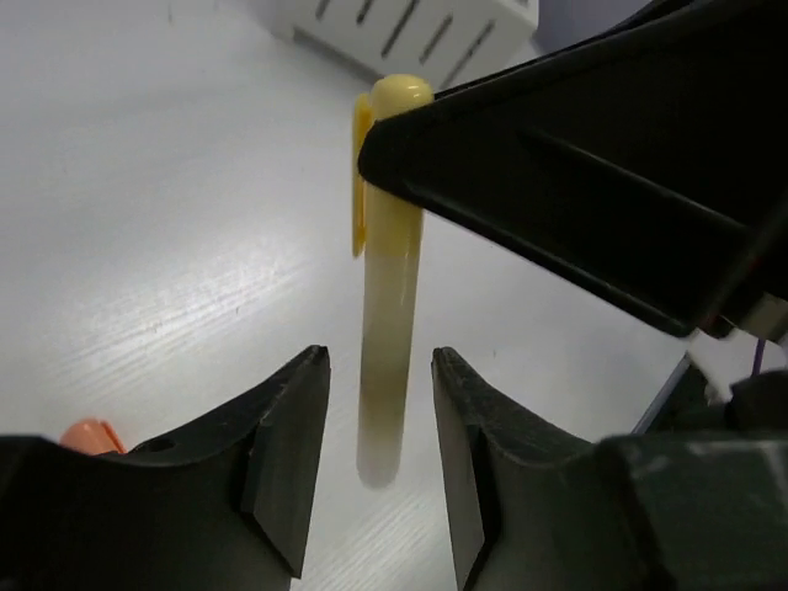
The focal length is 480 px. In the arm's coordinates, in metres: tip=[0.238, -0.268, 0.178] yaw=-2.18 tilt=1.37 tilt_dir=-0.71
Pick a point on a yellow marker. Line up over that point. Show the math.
Yellow marker: pixel (387, 224)
Going straight down, the gripper lands at: (378, 354)
Gap right in the image: about -0.017 m
Gap up in the image: about 0.017 m
Image right, in the arm's axes = (cos(yaw), sin(yaw)) = (cos(-2.18), sin(-2.18)) = (-0.572, -0.820)
Image up, in the arm's axes = (-sin(yaw), cos(yaw)) = (0.820, -0.572)
Move = gap right * image right + gap up * image up = -0.017 * (-0.572, -0.820) + 0.017 * (0.820, -0.572) = (0.024, 0.004) m
Goal = tip + move = (0.238, -0.268) + (0.024, 0.004) = (0.262, -0.264) m
Distance to move = sqrt(0.024^2 + 0.004^2) = 0.024 m
Lined up before moving (within 0.02 m)? 0.024 >= 0.02, so no
